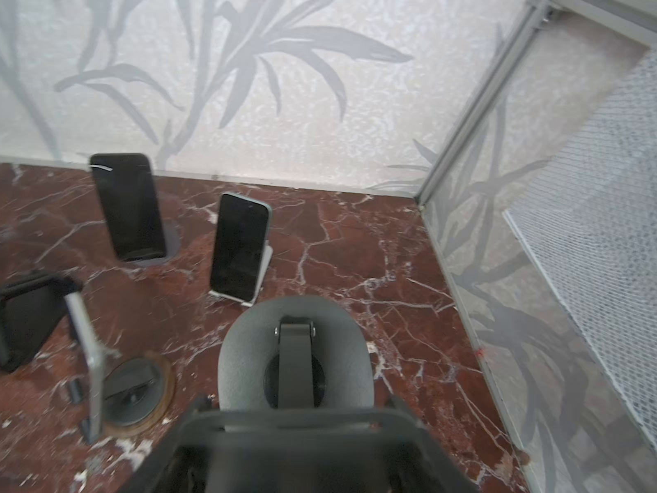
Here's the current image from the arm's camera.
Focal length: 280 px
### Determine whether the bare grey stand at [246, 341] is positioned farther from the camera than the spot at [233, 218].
no

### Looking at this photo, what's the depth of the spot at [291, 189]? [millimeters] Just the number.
597

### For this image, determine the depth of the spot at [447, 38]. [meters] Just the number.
0.477

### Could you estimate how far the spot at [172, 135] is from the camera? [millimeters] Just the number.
520

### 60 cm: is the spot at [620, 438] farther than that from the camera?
no

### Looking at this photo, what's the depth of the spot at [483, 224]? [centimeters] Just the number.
55.5

